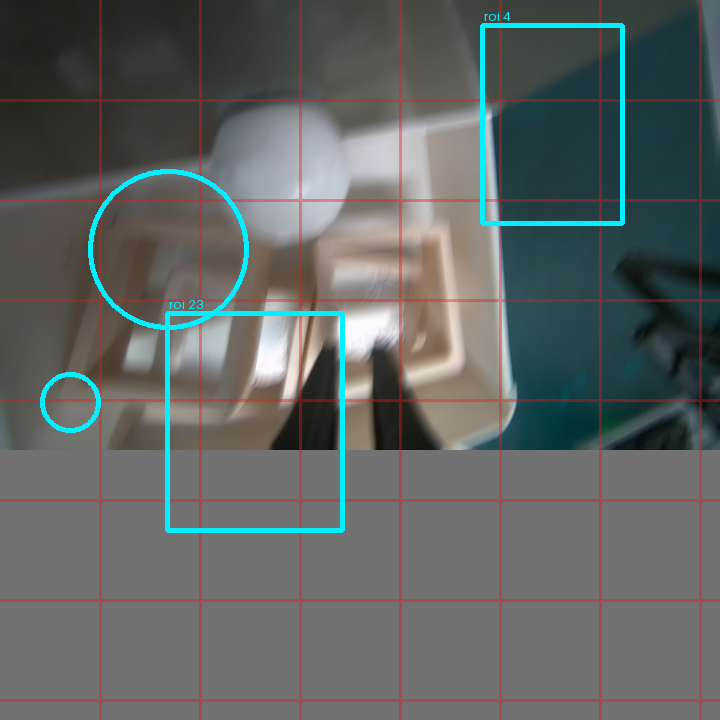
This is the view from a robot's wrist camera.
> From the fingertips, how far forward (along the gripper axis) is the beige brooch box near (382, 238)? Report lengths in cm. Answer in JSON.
{"answer_cm": 4.5}
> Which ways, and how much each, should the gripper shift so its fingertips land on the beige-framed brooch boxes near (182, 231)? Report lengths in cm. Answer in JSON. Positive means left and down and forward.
{"left_cm": 7.9, "down_cm": -3.2, "forward_cm": 3.8}
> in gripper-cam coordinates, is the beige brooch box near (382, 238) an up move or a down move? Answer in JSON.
{"answer": "up"}
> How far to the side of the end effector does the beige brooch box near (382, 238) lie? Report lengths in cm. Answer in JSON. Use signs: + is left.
{"left_cm": -1.2}
